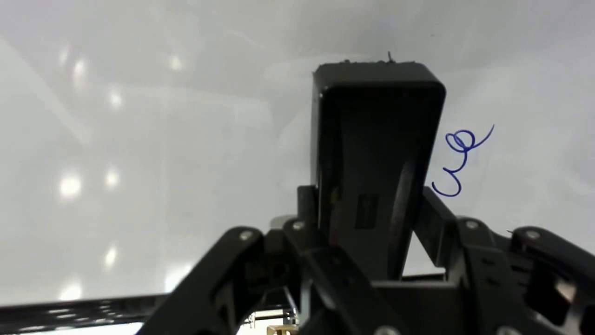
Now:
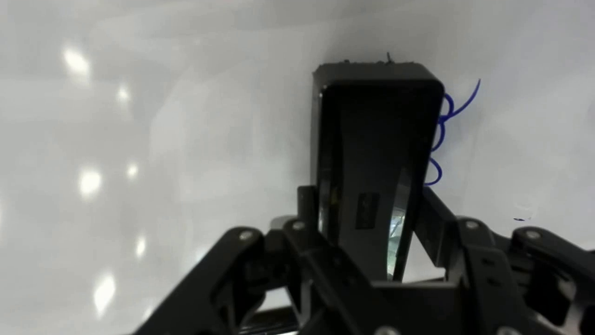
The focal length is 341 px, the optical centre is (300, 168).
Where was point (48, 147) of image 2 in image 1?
[212, 138]
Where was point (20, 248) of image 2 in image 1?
[168, 208]
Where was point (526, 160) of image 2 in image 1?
[520, 185]
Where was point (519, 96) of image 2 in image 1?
[519, 138]
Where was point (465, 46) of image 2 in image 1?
[487, 101]
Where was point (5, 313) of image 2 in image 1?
[140, 258]
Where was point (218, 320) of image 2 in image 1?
on the gripper
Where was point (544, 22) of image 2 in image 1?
[539, 91]
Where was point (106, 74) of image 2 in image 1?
[262, 95]
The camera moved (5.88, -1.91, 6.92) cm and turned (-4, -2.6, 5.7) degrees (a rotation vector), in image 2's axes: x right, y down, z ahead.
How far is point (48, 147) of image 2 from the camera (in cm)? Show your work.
In image 1: (212, 138)
Lens distortion: small
With the camera's turn undone = (212, 138) rotated by (4, 2.6, -5.7) degrees = (224, 122)
Shift in x = 224 - 48 = 176 px
Pixels from centre = 224 - 300 = -76 px
Depth = (focal length * move right - pixels from centre * move ahead) / shift = (341 * 5.88 - (-76) * 6.92) / 176 = (2005.08 - (-525.92)) / 176 = 2531 / 176 = 14.4 cm
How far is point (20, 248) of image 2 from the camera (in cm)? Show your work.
In image 1: (168, 208)
Lens distortion: small
With the camera's turn undone = (168, 208) rotated by (4, 2.6, -5.7) degrees = (190, 195)
Shift in x = 190 - 20 = 170 px
Pixels from centre = 190 - 300 = -110 px
Depth = (focal length * move right - pixels from centre * move ahead) / shift = (341 * 5.88 - (-110) * 6.92) / 170 = (2005.08 - (-761.2)) / 170 = 2766.28 / 170 = 16.3 cm
